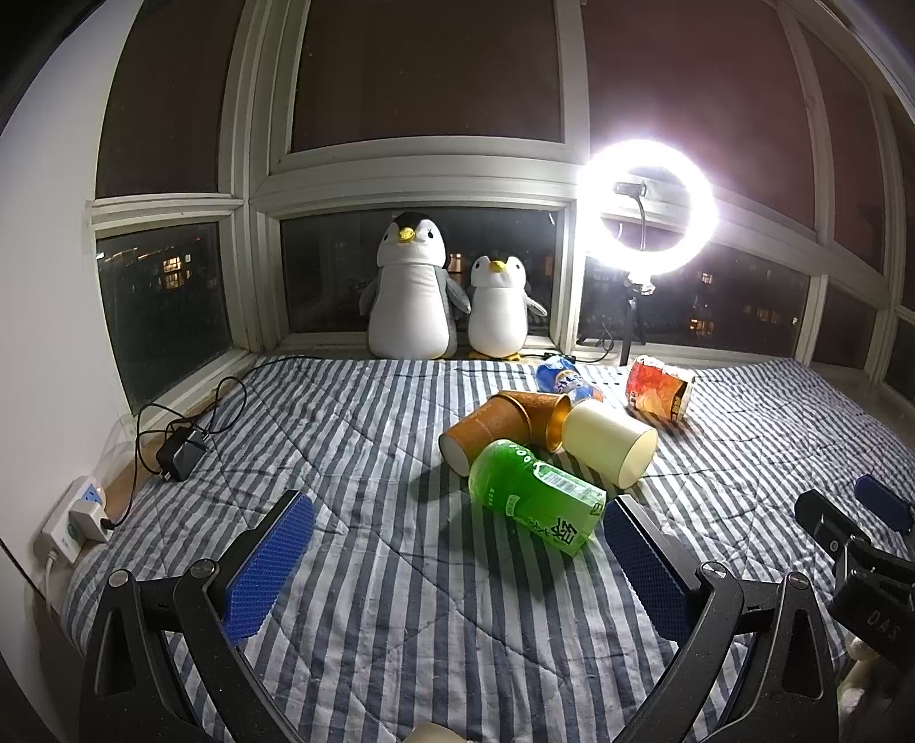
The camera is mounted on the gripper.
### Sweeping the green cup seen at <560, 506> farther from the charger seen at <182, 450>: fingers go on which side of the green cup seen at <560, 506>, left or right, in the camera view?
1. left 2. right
1.

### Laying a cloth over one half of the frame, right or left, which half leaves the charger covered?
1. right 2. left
2.

